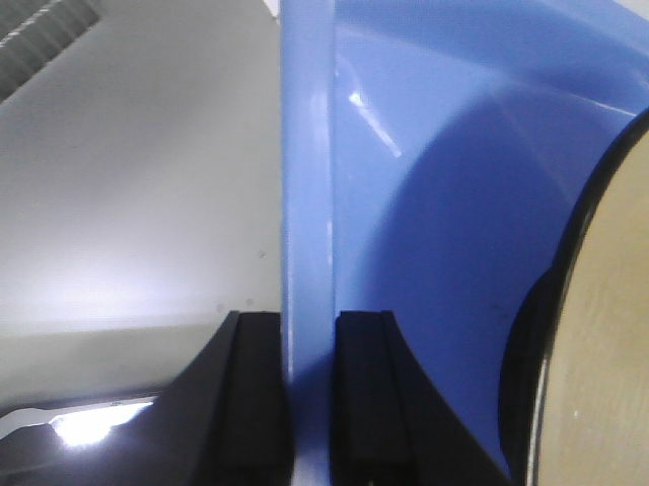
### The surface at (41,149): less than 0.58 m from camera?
nope

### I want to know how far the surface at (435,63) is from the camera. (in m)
It's 0.181 m away.

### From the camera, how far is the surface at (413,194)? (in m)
It's about 0.179 m away.

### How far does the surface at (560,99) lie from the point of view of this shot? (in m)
Depth: 0.208 m.

